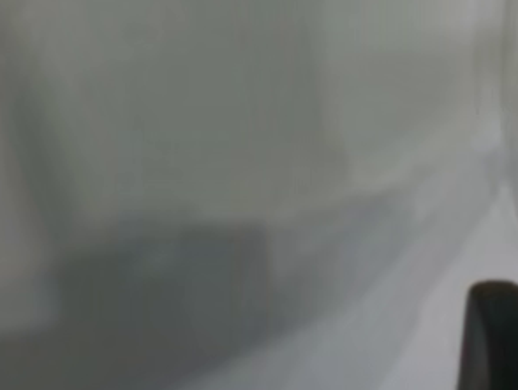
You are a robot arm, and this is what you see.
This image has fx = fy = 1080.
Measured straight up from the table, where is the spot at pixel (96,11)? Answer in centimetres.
0.0

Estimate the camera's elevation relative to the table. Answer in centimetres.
8.3

